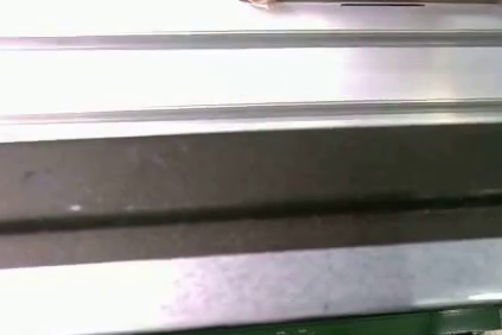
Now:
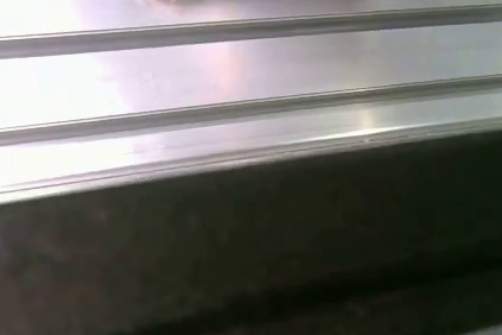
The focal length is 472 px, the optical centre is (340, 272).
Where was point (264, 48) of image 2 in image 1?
[340, 56]
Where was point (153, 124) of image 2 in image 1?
[236, 115]
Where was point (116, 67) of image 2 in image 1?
[212, 63]
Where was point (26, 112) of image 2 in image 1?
[135, 96]
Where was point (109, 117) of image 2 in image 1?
[200, 105]
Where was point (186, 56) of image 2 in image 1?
[272, 58]
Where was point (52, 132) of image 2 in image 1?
[153, 114]
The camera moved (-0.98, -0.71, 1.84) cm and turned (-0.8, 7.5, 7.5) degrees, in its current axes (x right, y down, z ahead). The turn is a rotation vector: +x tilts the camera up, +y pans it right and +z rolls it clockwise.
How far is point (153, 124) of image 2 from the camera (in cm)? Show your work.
In image 1: (236, 115)
Lens distortion: small
With the camera's turn undone = (236, 115) rotated by (0.8, -7.5, -7.5) degrees = (147, 121)
Disparity in x = 147 - 153 = -6 px, too small to triangulate
Depth by eye ≈ 19.2 cm
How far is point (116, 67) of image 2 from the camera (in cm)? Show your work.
In image 1: (212, 63)
Lens distortion: small
With the camera's turn undone = (212, 63) rotated by (0.8, -7.5, -7.5) degrees = (113, 68)
Disparity in x = 113 - 116 = -3 px, too small to triangulate
Depth by eye ≈ 19.2 cm
